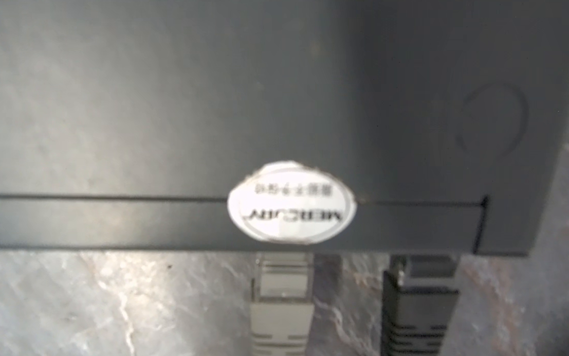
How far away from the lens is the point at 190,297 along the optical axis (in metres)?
0.09

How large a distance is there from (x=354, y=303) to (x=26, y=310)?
83 mm

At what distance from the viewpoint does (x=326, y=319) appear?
0.294 ft

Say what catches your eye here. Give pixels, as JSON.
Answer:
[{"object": "grey plug", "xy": [280, 315]}]

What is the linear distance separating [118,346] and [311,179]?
2.81 inches

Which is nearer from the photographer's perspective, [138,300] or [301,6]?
[301,6]

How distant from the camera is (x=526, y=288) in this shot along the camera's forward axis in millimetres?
92

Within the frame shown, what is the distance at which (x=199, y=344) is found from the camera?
8.8 centimetres

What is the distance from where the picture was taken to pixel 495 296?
9.2 cm

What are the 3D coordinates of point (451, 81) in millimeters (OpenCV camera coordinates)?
(24, -13, 52)

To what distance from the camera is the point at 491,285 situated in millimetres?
91

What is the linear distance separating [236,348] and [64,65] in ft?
0.24

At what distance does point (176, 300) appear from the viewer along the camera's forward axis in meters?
0.09

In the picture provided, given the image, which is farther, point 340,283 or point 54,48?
point 340,283

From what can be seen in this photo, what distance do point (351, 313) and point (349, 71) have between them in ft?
0.20

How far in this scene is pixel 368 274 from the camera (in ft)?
0.29

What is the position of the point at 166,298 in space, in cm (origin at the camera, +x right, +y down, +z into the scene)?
(-3.0, 2.8, 8.4)
